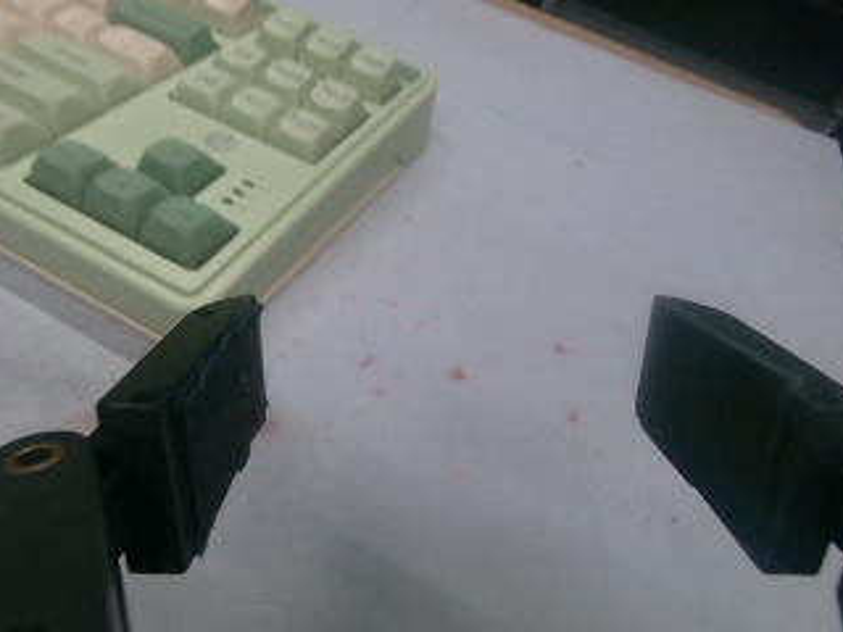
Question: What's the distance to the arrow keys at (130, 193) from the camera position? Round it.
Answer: 15 cm

